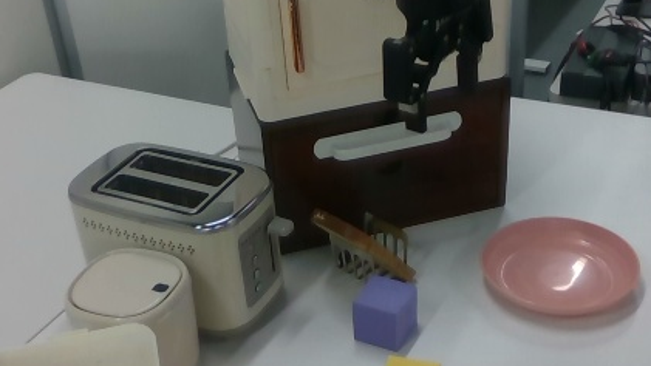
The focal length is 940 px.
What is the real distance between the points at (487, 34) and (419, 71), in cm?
10.8
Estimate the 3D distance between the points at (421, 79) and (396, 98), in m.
0.030
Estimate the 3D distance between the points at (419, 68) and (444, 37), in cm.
3.6
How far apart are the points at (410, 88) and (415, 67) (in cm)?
3.0
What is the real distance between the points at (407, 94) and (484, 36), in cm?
13.3
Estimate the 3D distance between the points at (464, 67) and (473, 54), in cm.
1.7
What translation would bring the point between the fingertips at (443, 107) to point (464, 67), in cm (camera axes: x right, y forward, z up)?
2.4, 1.3, 4.2
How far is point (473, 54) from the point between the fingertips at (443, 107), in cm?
6.1
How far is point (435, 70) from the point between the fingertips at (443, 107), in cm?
7.2
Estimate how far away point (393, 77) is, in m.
0.875
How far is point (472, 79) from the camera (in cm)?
95.7
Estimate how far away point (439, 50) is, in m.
0.875
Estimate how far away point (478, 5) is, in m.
0.918
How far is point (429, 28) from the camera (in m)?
0.862
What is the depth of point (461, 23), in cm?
88.6
